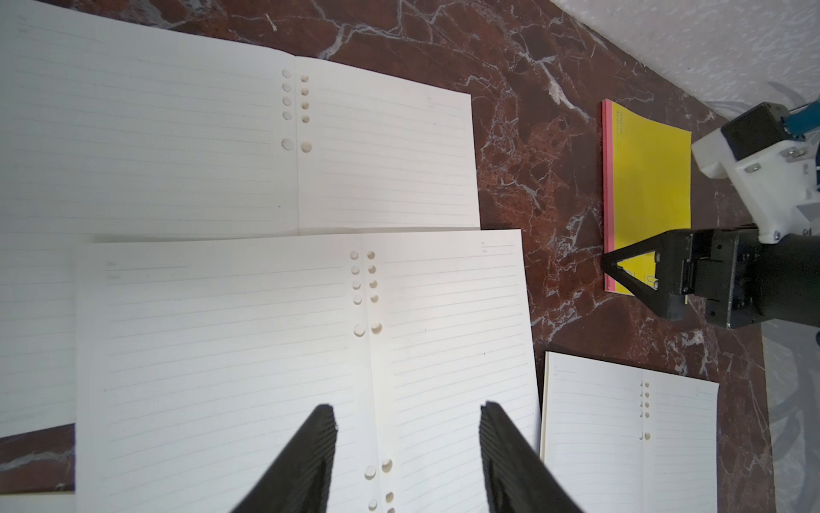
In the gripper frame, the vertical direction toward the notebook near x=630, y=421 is down.
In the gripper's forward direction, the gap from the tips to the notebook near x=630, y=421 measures 13.1cm.
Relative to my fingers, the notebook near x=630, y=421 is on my right.
